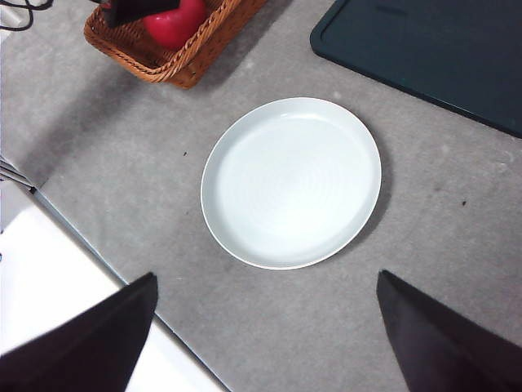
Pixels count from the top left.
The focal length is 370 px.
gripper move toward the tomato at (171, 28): Left: 117 millimeters; up: 98 millimeters; forward: 390 millimeters.
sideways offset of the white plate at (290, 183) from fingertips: Right: 24 millimeters.
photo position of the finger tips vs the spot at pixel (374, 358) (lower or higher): Higher.
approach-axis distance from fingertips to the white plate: 255 millimeters.
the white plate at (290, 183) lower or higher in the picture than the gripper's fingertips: Higher.
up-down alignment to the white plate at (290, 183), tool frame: Down: 54 millimeters.
